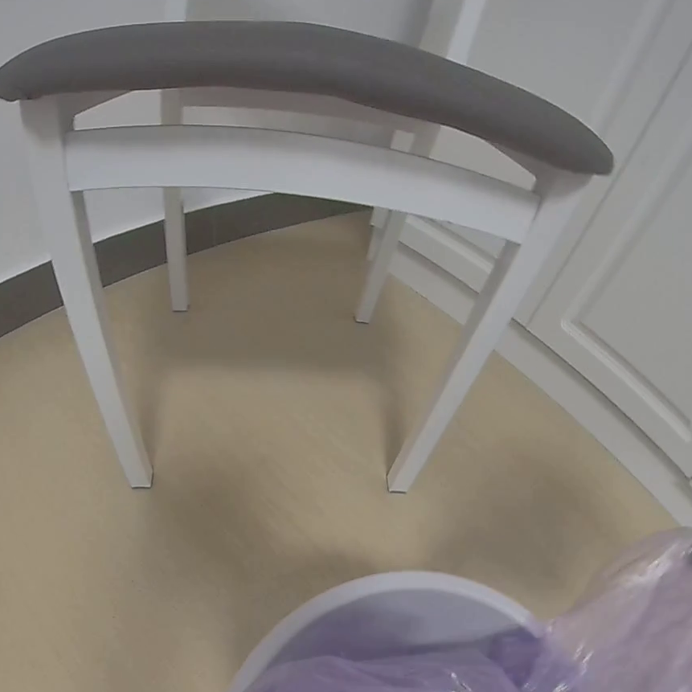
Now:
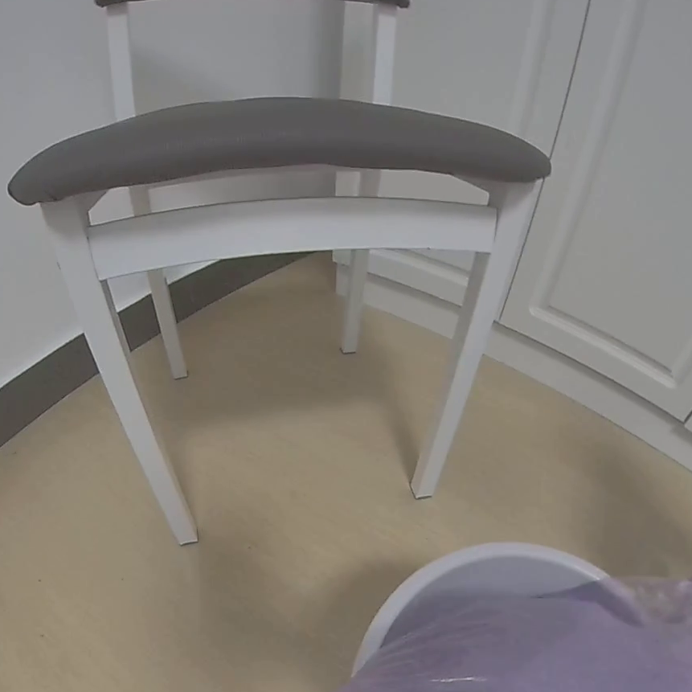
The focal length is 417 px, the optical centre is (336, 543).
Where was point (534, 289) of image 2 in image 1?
[572, 301]
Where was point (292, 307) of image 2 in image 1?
[315, 262]
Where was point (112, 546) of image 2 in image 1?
[64, 473]
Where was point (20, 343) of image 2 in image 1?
[20, 244]
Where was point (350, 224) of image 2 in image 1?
[371, 176]
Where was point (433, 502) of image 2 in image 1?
[406, 499]
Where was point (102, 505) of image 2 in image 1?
[64, 429]
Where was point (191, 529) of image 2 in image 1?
[145, 473]
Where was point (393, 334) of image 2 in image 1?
[412, 313]
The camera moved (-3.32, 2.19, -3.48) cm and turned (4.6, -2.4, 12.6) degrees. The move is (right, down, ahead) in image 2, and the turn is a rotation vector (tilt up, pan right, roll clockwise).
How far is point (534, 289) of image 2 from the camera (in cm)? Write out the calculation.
In image 1: (572, 301)
Lens distortion: too large to triangulate
Depth by eye ≈ 63.3 cm
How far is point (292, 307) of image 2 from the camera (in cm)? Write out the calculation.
In image 1: (315, 262)
Lens distortion: too large to triangulate
Depth by eye ≈ 86.7 cm
